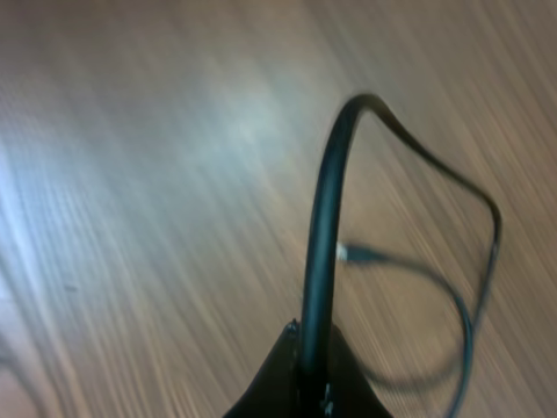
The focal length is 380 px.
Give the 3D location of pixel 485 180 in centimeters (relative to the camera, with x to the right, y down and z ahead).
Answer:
(18.6, -2.6, 32.1)

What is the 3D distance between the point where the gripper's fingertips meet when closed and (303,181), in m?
0.236

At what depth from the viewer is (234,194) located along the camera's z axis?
0.323 metres

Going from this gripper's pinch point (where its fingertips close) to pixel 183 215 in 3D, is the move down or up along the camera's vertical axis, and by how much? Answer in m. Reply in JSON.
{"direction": "up", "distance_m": 0.029}

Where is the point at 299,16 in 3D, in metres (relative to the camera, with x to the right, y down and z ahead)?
(0.020, -0.171, 0.333)

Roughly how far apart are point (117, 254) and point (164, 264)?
1.51 inches

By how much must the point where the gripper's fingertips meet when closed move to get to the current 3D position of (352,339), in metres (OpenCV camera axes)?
(0.054, 0.076, 0.218)

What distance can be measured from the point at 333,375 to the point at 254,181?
264 millimetres

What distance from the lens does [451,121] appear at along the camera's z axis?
1.066 feet

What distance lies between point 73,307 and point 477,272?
34.0 centimetres

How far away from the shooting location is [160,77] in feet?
1.086

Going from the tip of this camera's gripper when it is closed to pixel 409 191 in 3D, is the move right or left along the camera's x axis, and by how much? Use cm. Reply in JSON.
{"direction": "right", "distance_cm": 10.6}

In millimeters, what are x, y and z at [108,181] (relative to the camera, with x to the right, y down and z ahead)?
(-139, -22, 326)

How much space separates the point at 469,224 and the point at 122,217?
297 millimetres

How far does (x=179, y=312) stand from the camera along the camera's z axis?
317 millimetres

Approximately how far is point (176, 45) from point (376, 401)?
1.112ft

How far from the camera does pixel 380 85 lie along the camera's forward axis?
32.8 cm

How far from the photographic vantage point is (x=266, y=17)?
1.094 feet

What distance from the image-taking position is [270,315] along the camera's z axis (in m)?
0.315

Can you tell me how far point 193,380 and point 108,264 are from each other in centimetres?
11.7

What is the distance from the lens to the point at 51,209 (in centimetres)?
32.5

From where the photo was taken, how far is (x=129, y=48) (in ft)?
1.094
